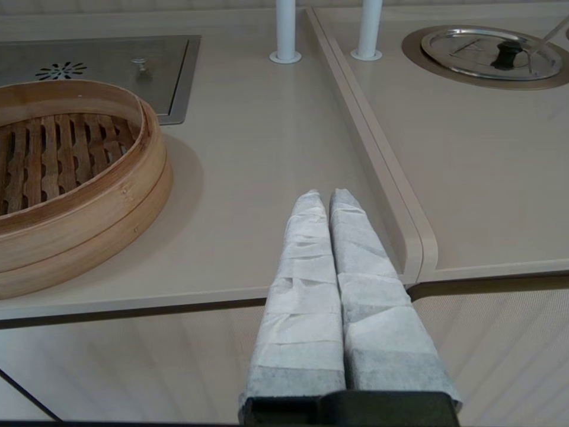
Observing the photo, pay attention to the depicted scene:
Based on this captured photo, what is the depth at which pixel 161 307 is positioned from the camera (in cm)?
30.4

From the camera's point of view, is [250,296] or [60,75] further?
[60,75]

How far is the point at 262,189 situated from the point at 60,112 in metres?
0.273

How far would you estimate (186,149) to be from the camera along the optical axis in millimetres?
437

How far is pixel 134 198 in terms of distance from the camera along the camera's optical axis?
0.328 metres

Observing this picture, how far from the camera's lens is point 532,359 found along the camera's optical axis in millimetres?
355

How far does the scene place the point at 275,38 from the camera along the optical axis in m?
0.651

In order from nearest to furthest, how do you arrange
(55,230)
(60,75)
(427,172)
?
(55,230) → (427,172) → (60,75)

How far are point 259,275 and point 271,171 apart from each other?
0.442 ft

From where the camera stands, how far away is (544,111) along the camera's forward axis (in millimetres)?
451

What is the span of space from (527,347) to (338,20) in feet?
1.965

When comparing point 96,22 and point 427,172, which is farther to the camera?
point 96,22

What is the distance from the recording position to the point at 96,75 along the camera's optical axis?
585 millimetres

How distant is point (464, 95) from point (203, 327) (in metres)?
0.426

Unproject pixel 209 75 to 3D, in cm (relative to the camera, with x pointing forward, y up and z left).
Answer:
(56.5, 20.4, 11.0)

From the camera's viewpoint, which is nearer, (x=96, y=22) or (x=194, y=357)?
(x=194, y=357)

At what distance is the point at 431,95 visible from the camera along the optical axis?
19.31 inches

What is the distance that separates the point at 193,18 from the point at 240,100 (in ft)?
1.035

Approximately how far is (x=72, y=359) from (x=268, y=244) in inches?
7.71

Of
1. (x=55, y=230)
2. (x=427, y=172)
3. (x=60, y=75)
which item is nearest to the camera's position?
(x=55, y=230)

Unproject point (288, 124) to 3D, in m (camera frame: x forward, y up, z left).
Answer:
(0.462, 0.107, -0.005)

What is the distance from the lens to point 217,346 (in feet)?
1.086

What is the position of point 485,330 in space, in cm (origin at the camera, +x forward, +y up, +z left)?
(32.0, -10.0, -17.2)
